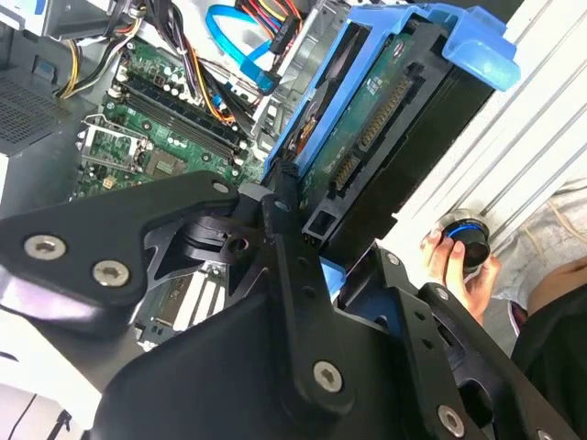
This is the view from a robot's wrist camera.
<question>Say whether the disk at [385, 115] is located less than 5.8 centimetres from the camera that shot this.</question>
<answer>No</answer>
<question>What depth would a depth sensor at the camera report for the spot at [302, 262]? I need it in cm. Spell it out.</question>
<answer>Nine centimetres</answer>
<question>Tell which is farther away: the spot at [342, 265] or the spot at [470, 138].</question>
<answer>The spot at [470, 138]</answer>
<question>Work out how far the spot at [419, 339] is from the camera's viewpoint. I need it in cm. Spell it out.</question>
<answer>Eight centimetres</answer>
